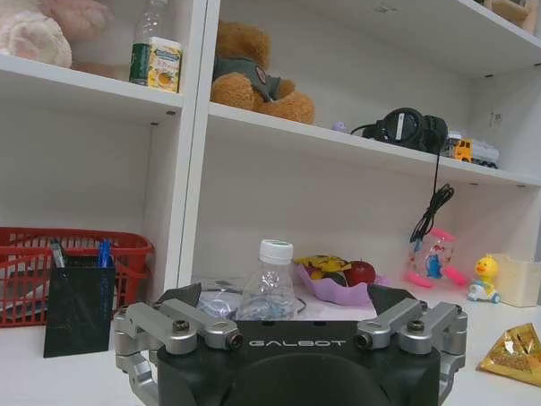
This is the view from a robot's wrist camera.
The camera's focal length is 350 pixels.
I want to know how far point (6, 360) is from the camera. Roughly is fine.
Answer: Roughly 15 inches
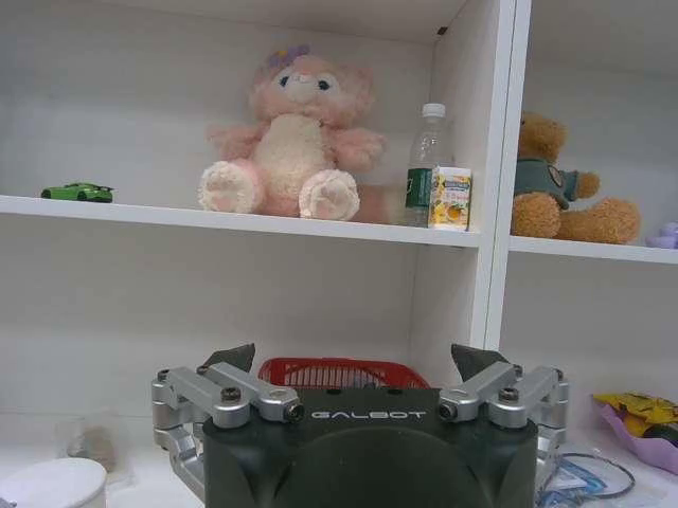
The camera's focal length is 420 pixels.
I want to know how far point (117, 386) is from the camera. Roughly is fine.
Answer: Roughly 27 inches
